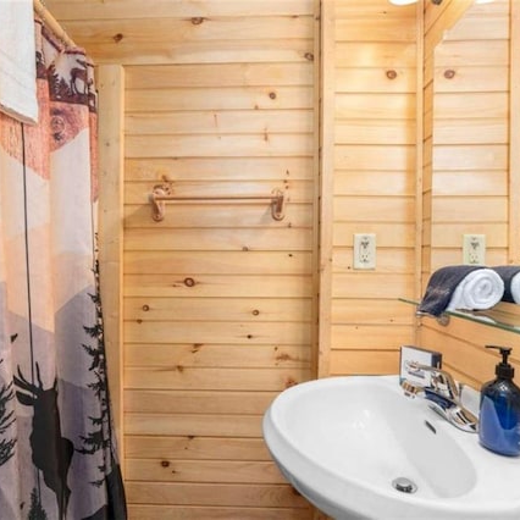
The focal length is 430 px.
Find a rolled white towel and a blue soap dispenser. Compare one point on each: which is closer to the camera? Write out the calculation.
Rolled white towel: at (462, 289), depth: about 91.7 cm
Blue soap dispenser: at (502, 410), depth: about 75.9 cm
Compare the depths: 75.9 < 91.7
Closer: blue soap dispenser
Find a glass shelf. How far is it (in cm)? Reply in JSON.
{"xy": [515, 322], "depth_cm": 81.3}
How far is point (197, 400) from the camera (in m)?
1.372
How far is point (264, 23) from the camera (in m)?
1.346
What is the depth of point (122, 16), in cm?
137.4
